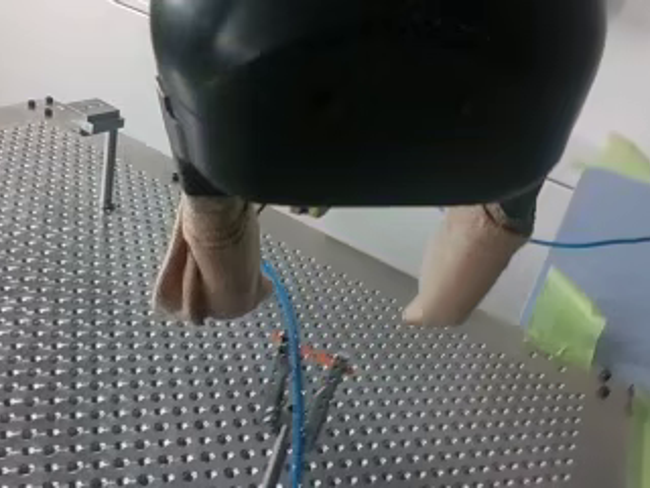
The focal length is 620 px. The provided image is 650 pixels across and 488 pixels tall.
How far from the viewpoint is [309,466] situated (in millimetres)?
433

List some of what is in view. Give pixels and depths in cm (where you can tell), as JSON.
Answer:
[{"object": "cable", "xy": [291, 346]}, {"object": "clip post", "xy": [323, 397], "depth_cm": 29.2}]

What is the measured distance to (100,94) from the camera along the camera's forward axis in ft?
4.576

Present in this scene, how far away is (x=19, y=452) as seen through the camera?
1.255 ft

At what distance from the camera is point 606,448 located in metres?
0.536

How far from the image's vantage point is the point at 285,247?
26.98 inches

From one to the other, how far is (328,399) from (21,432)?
0.753 ft

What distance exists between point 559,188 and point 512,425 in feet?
1.971

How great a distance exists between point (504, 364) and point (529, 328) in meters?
0.089

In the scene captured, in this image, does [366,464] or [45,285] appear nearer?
[366,464]

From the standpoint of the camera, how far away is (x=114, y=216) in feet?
2.113

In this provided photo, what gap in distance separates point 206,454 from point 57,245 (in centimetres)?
27.2

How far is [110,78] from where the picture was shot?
136.4 cm

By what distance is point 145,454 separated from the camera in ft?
1.327

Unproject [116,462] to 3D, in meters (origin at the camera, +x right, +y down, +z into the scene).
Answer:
(-0.136, 0.143, 0.397)

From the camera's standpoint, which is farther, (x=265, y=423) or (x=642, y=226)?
(x=642, y=226)

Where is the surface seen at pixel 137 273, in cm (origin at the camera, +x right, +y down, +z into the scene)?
(-17.6, 2.8, 57.2)

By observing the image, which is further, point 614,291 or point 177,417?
point 614,291
